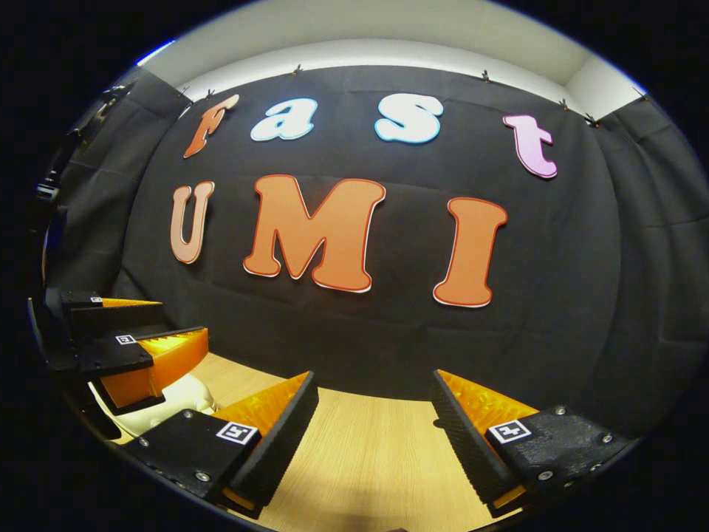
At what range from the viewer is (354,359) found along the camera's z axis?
59.2 cm

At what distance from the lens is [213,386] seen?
505 mm

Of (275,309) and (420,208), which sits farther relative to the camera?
(275,309)

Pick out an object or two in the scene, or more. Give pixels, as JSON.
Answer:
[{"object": "suitcase", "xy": [176, 399]}]

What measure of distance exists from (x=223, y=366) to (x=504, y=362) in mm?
873

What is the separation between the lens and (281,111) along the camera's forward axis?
61.1 centimetres

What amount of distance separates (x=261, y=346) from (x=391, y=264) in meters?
0.469

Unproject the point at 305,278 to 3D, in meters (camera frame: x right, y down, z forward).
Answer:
(-0.124, 0.034, 0.588)

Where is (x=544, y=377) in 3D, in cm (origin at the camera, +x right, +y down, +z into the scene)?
(60.6, 40.8, 49.0)

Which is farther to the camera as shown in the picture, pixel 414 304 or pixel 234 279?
pixel 234 279

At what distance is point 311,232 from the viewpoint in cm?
57.7

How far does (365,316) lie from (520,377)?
1.759 feet

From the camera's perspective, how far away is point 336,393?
606mm

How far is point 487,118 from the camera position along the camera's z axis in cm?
49.8

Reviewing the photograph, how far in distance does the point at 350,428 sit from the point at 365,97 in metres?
1.053

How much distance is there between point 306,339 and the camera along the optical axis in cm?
60.8

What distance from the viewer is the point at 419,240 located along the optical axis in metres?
0.545
